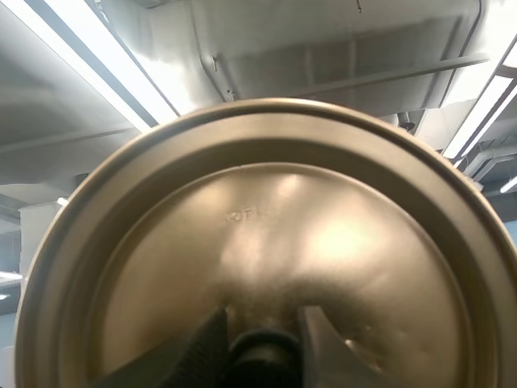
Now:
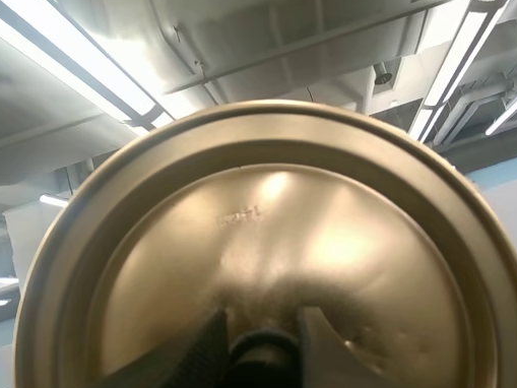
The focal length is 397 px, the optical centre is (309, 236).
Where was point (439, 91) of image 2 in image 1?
[459, 145]
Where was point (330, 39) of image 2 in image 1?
[359, 84]
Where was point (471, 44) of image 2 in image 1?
[495, 105]
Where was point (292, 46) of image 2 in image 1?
[322, 86]
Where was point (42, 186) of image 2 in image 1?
[62, 188]
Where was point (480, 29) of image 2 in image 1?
[505, 92]
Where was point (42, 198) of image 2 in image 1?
[59, 200]
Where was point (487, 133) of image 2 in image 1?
[501, 191]
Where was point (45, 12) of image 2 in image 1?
[97, 31]
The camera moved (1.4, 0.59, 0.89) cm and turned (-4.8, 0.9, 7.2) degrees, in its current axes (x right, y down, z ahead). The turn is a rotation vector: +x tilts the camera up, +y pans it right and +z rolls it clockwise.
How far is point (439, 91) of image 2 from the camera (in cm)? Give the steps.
Match in image 1: (459, 145)
Lens distortion: small
Without the rotation = (459, 145) rotated by (4.8, -0.9, -7.2) degrees = (441, 92)
Parallax in x = 441 − 439 = 2 px, too small to triangulate
Estimated depth ≈ 314.3 cm
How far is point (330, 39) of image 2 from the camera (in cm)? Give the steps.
Match in image 1: (359, 84)
Lens distortion: small
Without the rotation = (359, 84) rotated by (4.8, -0.9, -7.2) degrees = (332, 40)
Parallax in x = 332 − 330 = 2 px, too small to triangulate
Estimated depth ≈ 226.4 cm
